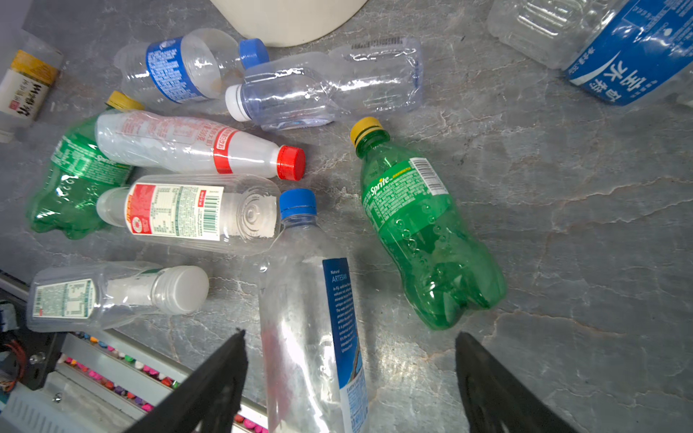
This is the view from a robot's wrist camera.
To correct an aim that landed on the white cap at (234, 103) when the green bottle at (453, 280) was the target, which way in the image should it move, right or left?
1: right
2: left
1
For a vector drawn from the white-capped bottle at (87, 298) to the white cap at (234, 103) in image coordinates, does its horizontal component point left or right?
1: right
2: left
1
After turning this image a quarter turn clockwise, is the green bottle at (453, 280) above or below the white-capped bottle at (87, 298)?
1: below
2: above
1
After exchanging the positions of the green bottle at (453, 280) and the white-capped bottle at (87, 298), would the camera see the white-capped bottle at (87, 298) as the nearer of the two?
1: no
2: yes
2
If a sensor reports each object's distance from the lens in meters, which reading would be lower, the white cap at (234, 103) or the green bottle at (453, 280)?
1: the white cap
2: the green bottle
2
